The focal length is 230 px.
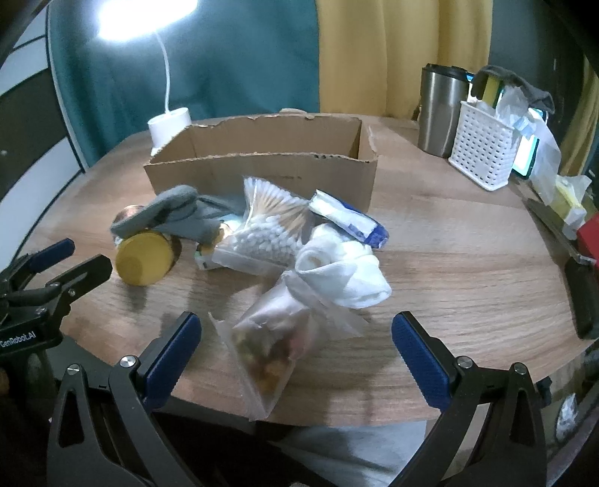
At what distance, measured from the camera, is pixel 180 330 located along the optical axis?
80mm

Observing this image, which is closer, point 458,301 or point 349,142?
point 458,301

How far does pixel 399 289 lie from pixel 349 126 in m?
0.217

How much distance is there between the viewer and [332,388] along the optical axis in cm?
12.5

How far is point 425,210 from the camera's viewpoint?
0.231 meters

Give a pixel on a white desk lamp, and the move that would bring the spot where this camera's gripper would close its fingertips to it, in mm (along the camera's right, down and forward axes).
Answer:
(168,123), offset (-276, -299, 260)

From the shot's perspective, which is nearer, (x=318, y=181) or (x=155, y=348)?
(x=155, y=348)

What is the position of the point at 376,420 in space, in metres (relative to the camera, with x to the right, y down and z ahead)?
(0.049, 0.108, 0.107)

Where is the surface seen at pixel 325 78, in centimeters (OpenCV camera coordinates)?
(7.0, -40.3, 44.5)

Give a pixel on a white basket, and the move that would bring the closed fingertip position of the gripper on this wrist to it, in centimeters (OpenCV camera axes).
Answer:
(482, 145), offset (28.5, -19.0, 11.3)

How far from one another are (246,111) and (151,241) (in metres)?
0.506

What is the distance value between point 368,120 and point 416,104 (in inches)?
8.09

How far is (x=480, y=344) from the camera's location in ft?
0.413

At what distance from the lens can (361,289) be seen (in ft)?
0.428

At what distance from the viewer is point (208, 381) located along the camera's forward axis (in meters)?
0.129

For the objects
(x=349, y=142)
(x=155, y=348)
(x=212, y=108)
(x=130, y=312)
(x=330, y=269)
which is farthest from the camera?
(x=212, y=108)

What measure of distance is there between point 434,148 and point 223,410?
45.3 cm

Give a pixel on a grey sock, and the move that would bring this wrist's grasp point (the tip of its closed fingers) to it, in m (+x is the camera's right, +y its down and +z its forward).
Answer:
(176,215), offset (-0.105, -0.063, 0.051)

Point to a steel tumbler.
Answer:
(441, 112)

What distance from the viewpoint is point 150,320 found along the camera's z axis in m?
0.160

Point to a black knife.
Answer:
[576,284]

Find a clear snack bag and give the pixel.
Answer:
(269, 351)

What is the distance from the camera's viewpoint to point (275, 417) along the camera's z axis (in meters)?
0.114
